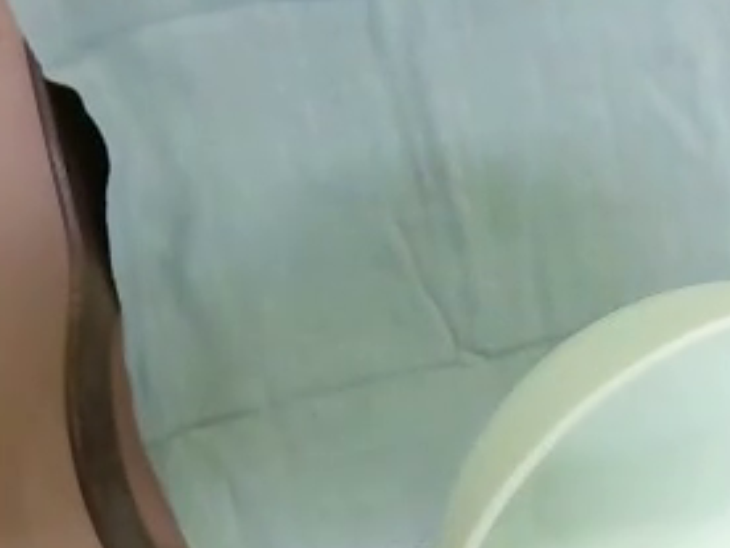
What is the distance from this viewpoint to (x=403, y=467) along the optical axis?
10.19 inches

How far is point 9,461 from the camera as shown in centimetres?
25.4

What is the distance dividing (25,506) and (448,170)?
15.3 cm

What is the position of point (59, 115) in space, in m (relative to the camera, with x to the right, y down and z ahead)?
(-0.076, -0.040, 0.228)

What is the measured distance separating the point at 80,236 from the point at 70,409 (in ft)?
0.158

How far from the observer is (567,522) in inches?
6.85

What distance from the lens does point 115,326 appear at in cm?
24.6

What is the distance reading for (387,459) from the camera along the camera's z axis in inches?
10.12

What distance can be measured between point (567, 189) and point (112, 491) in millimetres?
152

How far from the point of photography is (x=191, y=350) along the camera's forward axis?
0.250 metres

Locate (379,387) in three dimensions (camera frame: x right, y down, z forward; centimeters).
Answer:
(0.4, 3.0, 25.2)

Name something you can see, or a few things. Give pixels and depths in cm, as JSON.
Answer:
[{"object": "mat", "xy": [599, 30], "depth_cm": 25.5}]

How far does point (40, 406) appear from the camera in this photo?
0.829 feet

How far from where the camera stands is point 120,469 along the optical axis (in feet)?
0.845

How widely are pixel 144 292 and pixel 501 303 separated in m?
0.095
